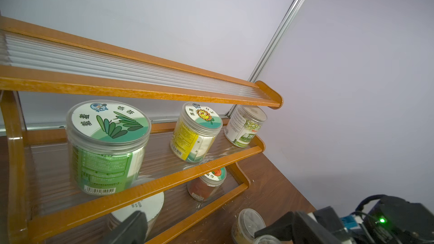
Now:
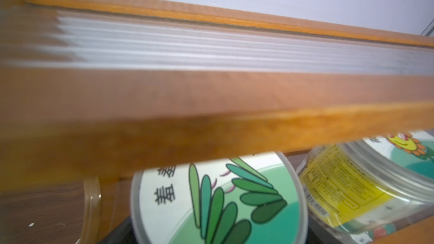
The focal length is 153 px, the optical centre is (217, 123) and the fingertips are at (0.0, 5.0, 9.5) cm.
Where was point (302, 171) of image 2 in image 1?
[172, 136]
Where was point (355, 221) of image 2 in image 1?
[191, 153]
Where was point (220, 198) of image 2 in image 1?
[113, 125]
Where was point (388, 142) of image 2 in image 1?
[197, 115]
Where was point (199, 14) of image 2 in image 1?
[102, 49]
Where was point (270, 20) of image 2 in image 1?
[143, 57]
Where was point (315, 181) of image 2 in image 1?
[175, 138]
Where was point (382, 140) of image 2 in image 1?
[196, 115]
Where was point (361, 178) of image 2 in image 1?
[188, 130]
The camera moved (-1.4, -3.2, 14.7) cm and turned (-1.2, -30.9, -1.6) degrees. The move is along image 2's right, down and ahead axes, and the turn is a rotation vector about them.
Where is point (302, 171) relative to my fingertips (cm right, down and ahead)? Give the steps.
In image 1: (172, 136)
Lens distortion: small
With the camera's turn undone = (172, 136) rotated by (1.2, 30.9, 1.6) degrees = (256, 133)
Parallax in x = 256 - 302 = -46 px
Pixels from centre = 256 - 217 = 39 px
Depth = (focal length * move right - pixels from centre * move ahead) / parallax = (153 * (-1.4) - 39 * 14.7) / (-46) = (-214.2 - 573.3) / (-46) = -787.5 / (-46) = 17.1 cm
Right of the camera: about 9.6 cm
Down from the camera: about 5.0 cm
From the fingertips = (right, down, depth) - fingertips = (9.6, 5.0, 17.1) - (0.0, 5.0, 9.5) = (9.6, 0.0, 7.6) cm
Would the fingertips close on that exact spot? no
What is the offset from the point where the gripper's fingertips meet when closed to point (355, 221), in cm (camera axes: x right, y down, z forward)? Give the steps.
In image 1: (191, 153)
Lens distortion: small
With the camera's turn undone = (191, 153) rotated by (1.2, 30.9, 1.6) degrees = (276, 152)
Parallax in x = 276 - 355 = -79 px
Pixels from centre = 276 - 217 = 59 px
Depth = (focal length * move right - pixels from centre * move ahead) / parallax = (153 * (-1.4) - 59 * 14.7) / (-79) = (-214.2 - 867.3) / (-79) = -1081.5 / (-79) = 13.7 cm
Right of the camera: about 12.5 cm
Down from the camera: about 8.2 cm
From the fingertips = (right, down, depth) - fingertips = (12.5, 8.2, 13.7) - (0.0, 5.0, 9.5) = (12.5, 3.2, 4.2) cm
Would the fingertips close on that exact spot? no
